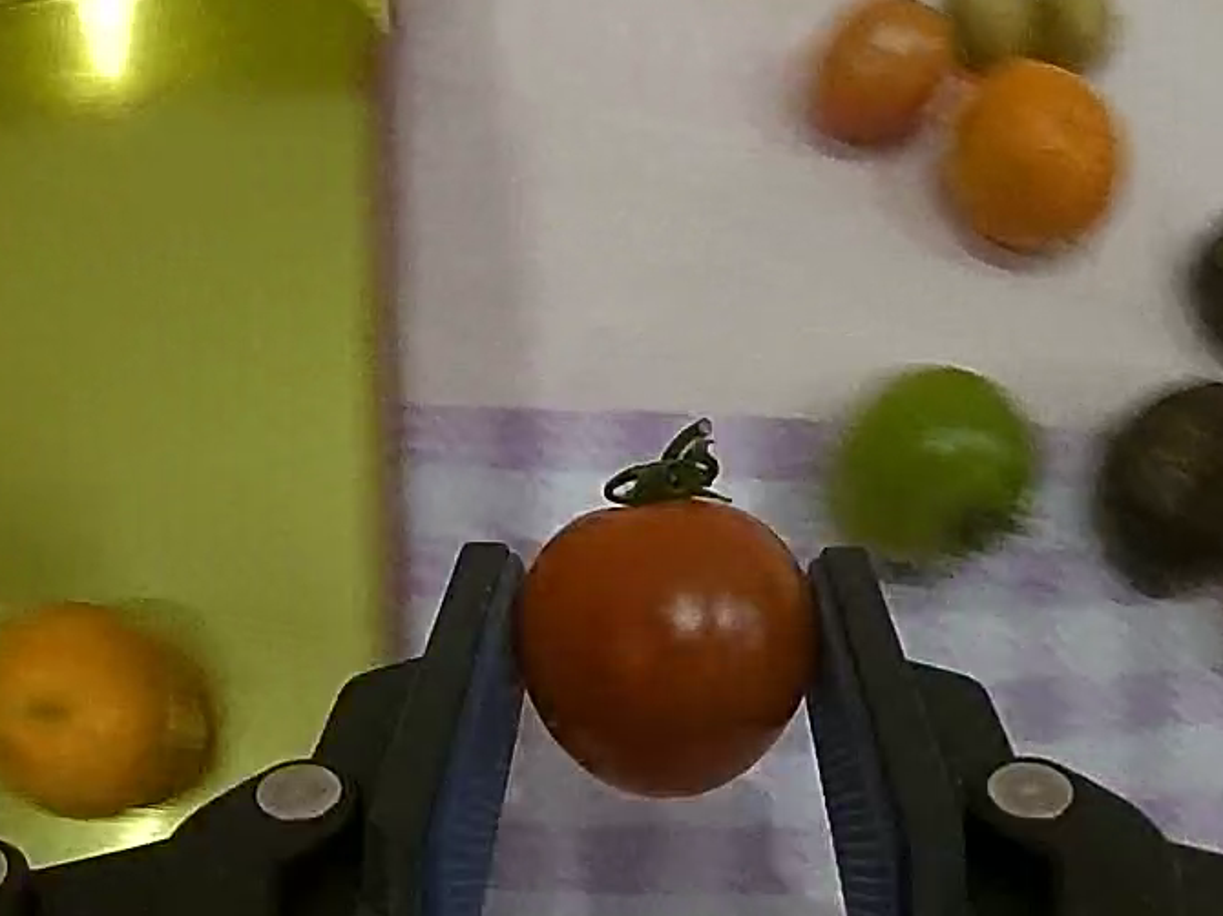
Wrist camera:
Numbering the items starting from the image's left edge, which gets number 1, the red tomato @ [667, 650] or the green tomato @ [935, 462]?
Options: the red tomato | the green tomato
the red tomato
Assuming the green tomato @ [935, 462] and the red tomato @ [667, 650] were identical in real size, which would cover more pixels, the green tomato @ [935, 462] or the red tomato @ [667, 650]?
Options: the red tomato | the green tomato
the red tomato
Which side of the red tomato @ [667, 650], right or left from the camera's view, is nearer to the green tomato @ [935, 462] for a hand to reach in?
Options: left | right
right
